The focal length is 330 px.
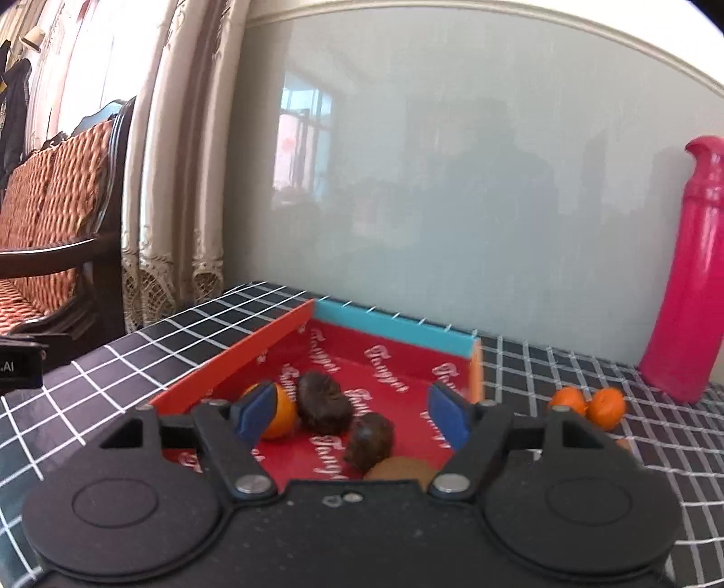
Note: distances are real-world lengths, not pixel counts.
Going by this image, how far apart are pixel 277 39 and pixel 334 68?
0.16 meters

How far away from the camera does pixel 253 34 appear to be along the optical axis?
0.51 m

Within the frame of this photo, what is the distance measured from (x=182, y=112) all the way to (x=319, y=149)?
0.868 ft

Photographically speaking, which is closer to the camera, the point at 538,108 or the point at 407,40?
the point at 538,108

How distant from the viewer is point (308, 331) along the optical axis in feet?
1.11

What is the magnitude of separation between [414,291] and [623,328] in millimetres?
363

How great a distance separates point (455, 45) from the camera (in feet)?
1.30

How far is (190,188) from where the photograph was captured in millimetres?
543

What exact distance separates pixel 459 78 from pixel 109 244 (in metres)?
0.71

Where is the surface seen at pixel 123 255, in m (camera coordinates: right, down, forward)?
(-0.431, -0.098, 0.519)

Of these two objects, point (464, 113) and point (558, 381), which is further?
point (464, 113)

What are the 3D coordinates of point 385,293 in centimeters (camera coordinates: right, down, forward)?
(5.2, -2.2, 55.1)

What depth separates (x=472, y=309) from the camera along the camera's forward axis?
1.654 ft

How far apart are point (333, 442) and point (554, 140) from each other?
49.2 centimetres

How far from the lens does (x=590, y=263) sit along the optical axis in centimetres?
41.6

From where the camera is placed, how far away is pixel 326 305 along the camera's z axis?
1.104ft

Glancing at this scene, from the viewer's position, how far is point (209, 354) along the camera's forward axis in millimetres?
322

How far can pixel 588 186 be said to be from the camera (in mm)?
388

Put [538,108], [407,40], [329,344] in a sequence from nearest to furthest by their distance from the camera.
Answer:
[329,344] < [538,108] < [407,40]

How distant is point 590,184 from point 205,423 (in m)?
0.54

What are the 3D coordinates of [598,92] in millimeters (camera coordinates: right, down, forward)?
(380, -334, 332)

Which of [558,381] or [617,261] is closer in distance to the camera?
[558,381]

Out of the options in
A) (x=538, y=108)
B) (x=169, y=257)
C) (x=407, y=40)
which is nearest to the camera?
(x=538, y=108)
